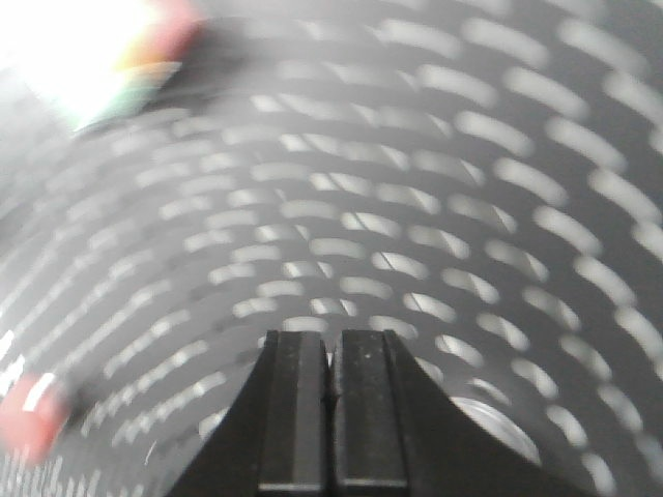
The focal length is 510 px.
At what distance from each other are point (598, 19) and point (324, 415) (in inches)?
4.09

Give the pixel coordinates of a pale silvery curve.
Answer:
(501, 428)

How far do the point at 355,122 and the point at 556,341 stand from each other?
0.08m

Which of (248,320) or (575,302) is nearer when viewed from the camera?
(575,302)

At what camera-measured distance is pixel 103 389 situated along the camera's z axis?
0.813 feet

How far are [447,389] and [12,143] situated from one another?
211 mm

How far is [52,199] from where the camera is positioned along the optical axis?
22.5cm

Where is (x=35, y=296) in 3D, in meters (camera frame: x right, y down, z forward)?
(-0.147, 0.032, 0.256)

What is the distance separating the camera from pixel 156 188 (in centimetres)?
19.7

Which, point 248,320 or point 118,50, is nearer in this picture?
point 118,50

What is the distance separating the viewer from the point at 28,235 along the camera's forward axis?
24.1 cm

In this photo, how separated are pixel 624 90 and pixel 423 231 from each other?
61 millimetres

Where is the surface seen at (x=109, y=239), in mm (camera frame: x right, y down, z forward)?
(-93, 3, 215)

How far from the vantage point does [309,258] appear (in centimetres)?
17.5

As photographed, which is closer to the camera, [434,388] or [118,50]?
[434,388]

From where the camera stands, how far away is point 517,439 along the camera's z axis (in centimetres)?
15.1

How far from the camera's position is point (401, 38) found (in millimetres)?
139

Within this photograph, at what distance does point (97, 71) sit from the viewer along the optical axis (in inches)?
6.87
